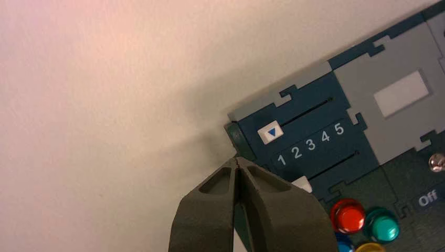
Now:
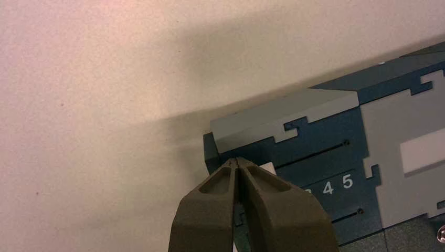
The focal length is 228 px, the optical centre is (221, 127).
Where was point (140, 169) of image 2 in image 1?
[178, 163]
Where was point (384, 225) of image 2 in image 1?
[380, 162]
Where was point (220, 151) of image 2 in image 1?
[236, 120]
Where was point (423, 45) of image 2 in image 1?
[385, 28]
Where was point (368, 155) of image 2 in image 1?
[349, 106]
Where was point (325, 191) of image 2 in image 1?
[323, 139]
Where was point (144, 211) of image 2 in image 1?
hidden
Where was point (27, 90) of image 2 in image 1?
[89, 114]
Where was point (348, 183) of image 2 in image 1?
[340, 130]
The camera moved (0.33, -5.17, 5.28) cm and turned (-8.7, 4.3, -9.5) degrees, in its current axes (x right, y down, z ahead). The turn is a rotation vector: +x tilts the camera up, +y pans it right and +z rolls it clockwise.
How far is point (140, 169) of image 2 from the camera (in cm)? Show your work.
In image 1: (178, 163)
Lens distortion: small
Corrected for the turn = (178, 163) rotated by (8.7, -4.3, 9.5) degrees = (158, 120)
Shift in y = 120 - 169 = -49 px
Pixels from centre = 120 - 127 = -7 px
Depth = (focal length * move down - pixels from centre * move ahead) / shift = (228 * (-5.17) - (-7) * 5.28) / (-49) = (-1178.76 - (-36.96)) / (-49) = -1141.8 / (-49) = 23.3 cm
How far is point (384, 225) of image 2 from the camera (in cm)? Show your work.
In image 1: (380, 162)
Lens distortion: small
Corrected for the turn = (380, 162) rotated by (8.7, -4.3, 9.5) degrees = (349, 149)
Shift in y = 149 - 225 = -76 px
Pixels from centre = 149 - 127 = 22 px
Depth = (focal length * move down - pixels from centre * move ahead) / shift = (228 * (-5.17) - 22 * 5.28) / (-76) = (-1178.76 - 116.16) / (-76) = -1294.92 / (-76) = 17.0 cm
